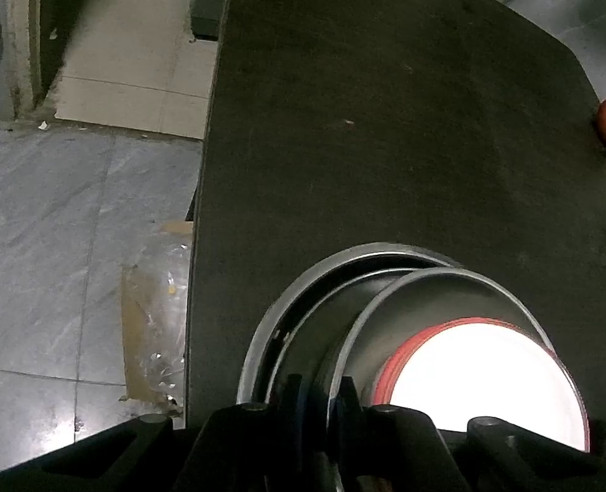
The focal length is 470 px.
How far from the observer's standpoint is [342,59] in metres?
0.31

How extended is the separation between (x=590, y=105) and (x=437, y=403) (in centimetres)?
51.6

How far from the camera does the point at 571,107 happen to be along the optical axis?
452mm

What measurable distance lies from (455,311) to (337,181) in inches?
4.32

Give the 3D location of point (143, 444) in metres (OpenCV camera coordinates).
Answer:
(-0.031, 0.038, 0.081)

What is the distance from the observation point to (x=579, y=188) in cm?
38.0

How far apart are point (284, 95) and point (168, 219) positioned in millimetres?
794

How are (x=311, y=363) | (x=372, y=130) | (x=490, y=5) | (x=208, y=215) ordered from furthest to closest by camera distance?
(x=490, y=5) > (x=372, y=130) > (x=208, y=215) > (x=311, y=363)

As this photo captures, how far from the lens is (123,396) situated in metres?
0.81

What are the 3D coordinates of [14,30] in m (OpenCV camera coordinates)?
(-0.571, -0.435, 0.724)

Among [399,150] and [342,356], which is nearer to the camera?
[342,356]

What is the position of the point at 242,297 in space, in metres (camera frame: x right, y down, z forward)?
(-0.027, 0.023, 0.209)

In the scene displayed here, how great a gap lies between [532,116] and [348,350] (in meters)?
0.36

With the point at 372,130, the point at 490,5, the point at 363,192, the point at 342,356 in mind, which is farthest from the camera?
the point at 490,5

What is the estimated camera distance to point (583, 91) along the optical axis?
1.624 ft

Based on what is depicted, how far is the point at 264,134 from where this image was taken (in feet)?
0.83

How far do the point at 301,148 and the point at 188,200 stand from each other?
2.740ft

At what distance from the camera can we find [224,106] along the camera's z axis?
0.825ft

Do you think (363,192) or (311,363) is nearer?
(311,363)

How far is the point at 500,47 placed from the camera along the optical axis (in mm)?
433

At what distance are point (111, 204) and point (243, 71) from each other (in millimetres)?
806

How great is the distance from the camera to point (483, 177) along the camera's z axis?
1.043 ft

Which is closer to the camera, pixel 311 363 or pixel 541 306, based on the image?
pixel 311 363
